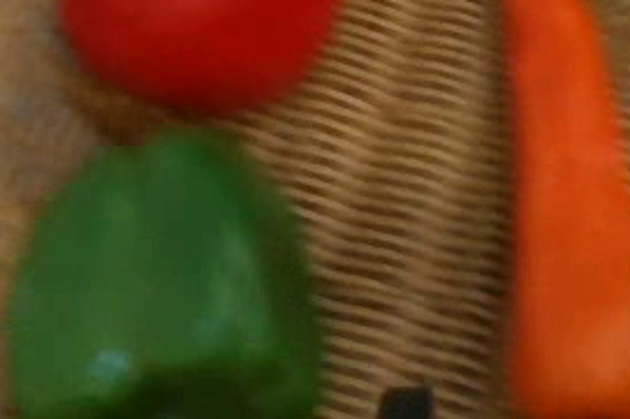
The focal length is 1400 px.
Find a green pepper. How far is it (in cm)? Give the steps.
Pixel: (163, 322)
Edge pixels: (7, 322), (311, 288)
Size in the image = √((311 - 7)² + (322 - 288)²) = 306 px
Real size ≈ 7.1 cm
Depth = focal length × real size / size in the image = 1400 × 7.1 / 306 = 32.5 cm
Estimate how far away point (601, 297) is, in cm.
33.8
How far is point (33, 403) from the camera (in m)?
0.317
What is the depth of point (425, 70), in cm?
42.0
